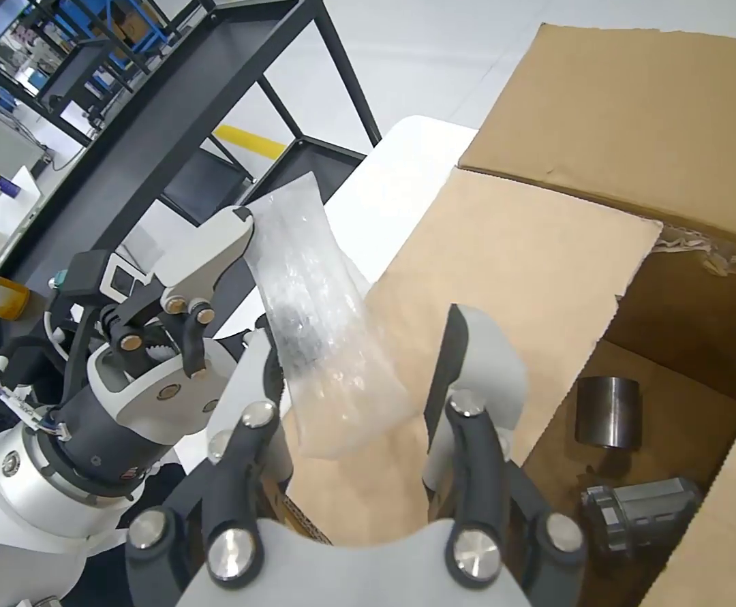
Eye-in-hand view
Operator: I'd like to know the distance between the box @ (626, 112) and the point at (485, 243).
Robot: 10.7 centimetres
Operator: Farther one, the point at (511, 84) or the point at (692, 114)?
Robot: the point at (511, 84)
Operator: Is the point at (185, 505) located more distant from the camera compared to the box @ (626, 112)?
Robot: no
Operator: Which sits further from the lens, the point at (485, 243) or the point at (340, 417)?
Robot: the point at (485, 243)
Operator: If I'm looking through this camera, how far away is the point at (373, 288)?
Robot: 21.2 centimetres
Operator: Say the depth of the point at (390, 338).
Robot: 19.6 centimetres
